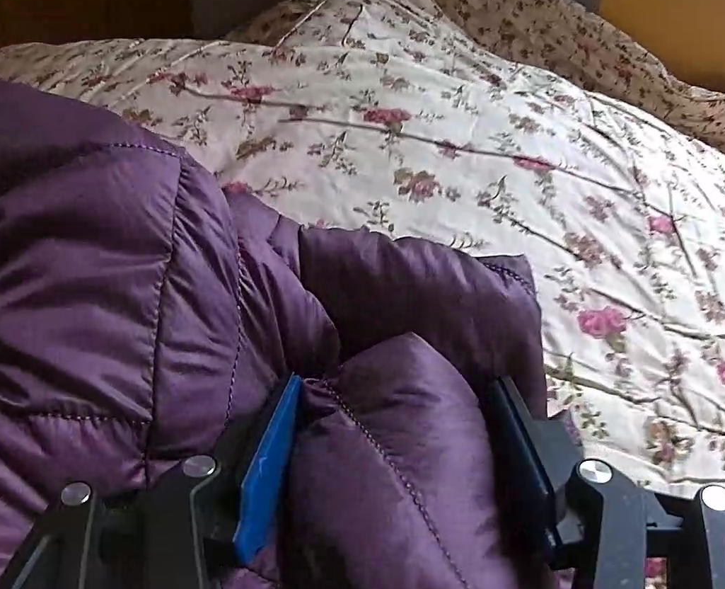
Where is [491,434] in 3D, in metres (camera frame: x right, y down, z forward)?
(0.032, 0.035, 0.102)

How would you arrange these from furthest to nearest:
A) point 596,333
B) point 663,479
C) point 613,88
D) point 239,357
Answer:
point 613,88 > point 596,333 > point 663,479 > point 239,357

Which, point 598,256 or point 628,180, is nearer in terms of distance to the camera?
point 598,256

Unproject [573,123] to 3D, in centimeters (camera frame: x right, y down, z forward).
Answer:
(17.2, -14.0, 30.7)

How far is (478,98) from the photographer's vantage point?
30.9cm

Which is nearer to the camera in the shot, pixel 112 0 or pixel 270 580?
pixel 270 580

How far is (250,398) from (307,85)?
10.13 inches

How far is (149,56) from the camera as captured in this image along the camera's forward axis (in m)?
0.339

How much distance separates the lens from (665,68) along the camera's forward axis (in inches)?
24.77

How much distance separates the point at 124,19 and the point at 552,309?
1.509 metres

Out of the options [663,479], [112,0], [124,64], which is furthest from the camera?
[112,0]

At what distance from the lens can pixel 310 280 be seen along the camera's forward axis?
0.131 metres

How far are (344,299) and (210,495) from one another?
7.2 cm

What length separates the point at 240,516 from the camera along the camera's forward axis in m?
0.069

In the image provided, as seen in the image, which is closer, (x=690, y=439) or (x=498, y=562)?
(x=498, y=562)

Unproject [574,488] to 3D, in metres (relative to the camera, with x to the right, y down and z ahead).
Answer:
(0.039, 0.036, 0.068)

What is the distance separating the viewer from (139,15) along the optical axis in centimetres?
109.2

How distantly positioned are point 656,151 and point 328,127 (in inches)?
14.90

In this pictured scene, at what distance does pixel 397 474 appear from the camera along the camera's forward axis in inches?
3.46

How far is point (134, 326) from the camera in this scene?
9.6 centimetres

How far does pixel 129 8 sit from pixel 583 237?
1.502 metres

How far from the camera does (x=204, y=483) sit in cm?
7.1

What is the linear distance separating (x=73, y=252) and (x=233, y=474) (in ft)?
0.225
